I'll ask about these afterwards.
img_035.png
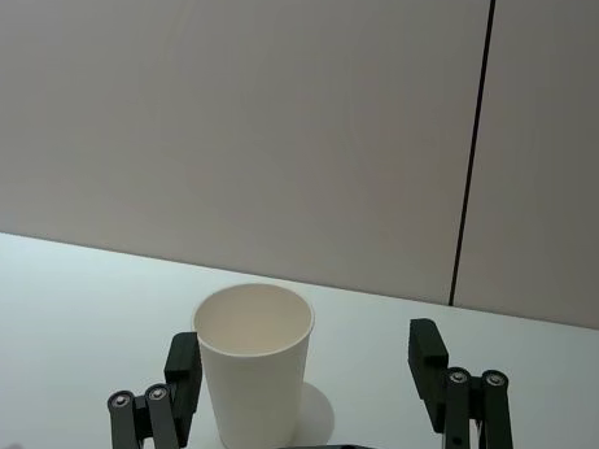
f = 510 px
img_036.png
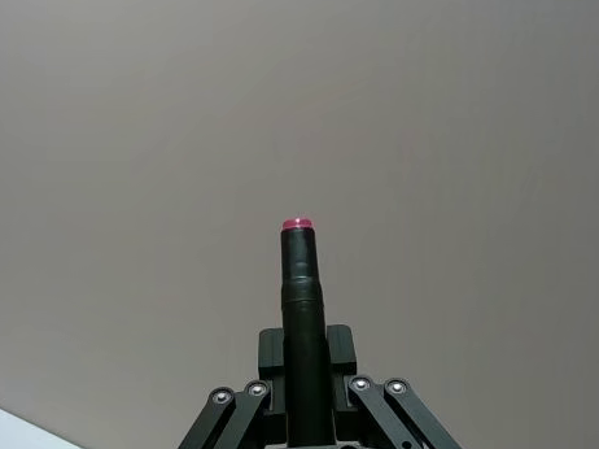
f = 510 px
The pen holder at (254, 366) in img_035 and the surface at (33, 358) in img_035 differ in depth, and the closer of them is the pen holder at (254, 366) in img_035.
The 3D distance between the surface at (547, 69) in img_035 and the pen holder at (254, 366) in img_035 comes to 34 centimeters.
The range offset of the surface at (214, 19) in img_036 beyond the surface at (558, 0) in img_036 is 11 centimeters.
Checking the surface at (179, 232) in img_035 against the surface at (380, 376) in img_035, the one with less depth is the surface at (380, 376) in img_035.
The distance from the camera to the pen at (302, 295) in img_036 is 16 centimeters.
